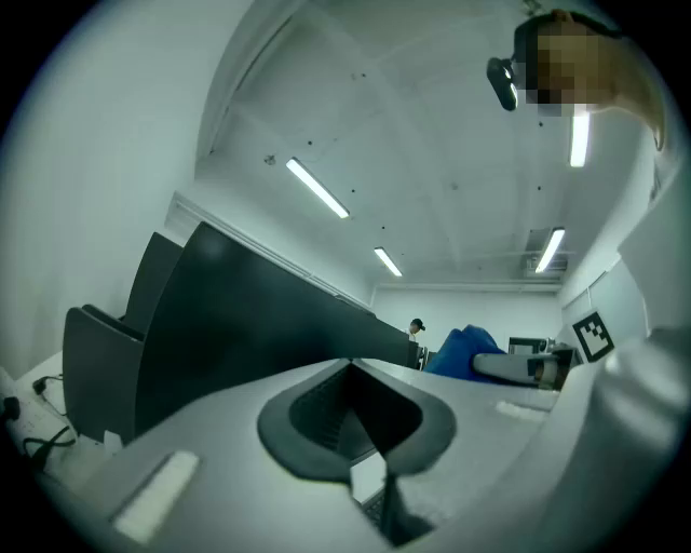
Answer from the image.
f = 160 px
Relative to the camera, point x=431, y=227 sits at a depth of 9.3 feet.
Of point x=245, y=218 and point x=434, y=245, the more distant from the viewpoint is point x=434, y=245.
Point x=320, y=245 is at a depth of 12.1 feet.
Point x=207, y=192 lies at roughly 6.6 feet from the camera.
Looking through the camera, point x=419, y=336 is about 11.4 feet away.
